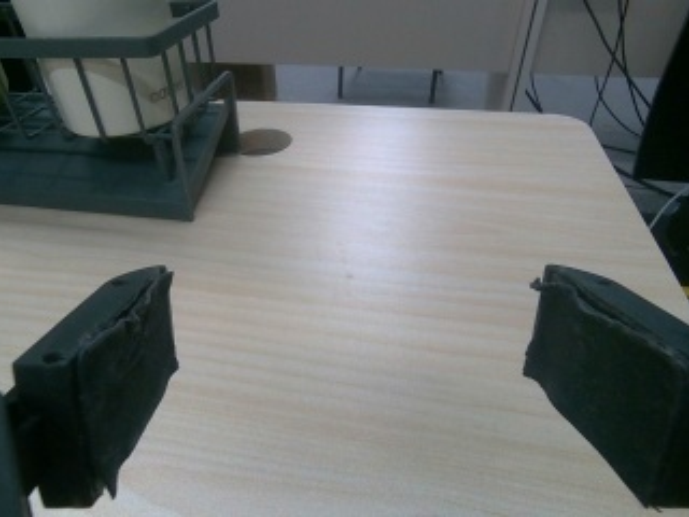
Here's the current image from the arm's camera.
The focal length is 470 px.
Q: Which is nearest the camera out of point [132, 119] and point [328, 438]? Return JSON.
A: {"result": "point [328, 438]"}
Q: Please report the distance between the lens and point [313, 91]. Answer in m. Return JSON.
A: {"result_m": 2.236}
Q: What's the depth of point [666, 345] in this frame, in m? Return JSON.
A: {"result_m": 0.070}
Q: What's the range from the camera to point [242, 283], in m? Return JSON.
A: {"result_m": 0.234}
